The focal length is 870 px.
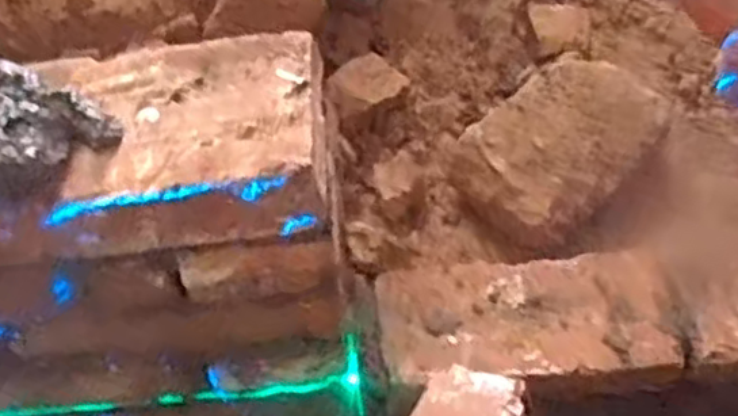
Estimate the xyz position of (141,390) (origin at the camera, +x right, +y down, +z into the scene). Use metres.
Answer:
(-0.171, 0.137, 0.652)

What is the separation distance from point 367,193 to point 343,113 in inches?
3.49

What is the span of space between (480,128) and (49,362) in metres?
0.455

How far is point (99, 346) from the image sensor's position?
59.4 centimetres

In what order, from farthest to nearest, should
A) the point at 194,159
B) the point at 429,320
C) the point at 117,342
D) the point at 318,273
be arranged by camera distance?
the point at 429,320 > the point at 117,342 > the point at 318,273 > the point at 194,159

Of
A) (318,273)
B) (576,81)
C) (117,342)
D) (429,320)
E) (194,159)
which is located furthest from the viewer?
(576,81)

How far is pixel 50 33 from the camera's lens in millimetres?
962

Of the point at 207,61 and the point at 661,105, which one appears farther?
the point at 661,105

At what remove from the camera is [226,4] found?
0.908 m

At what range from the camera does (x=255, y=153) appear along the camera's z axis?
0.460 metres

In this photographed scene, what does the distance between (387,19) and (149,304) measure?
53.2 centimetres

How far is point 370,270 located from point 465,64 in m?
0.287

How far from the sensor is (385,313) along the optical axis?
72.1 centimetres

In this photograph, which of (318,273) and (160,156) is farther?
(318,273)

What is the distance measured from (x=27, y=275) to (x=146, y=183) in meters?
0.109

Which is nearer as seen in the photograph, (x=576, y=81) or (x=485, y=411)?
(x=485, y=411)

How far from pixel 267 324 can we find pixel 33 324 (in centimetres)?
15.0

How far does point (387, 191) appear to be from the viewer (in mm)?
863

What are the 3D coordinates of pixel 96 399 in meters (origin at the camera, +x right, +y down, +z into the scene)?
(-0.206, 0.145, 0.657)

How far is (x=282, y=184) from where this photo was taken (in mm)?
457

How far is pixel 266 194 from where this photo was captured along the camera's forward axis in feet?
1.516

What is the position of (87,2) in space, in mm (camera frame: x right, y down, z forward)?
(-317, -232, 986)

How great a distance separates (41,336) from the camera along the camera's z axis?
0.580 m
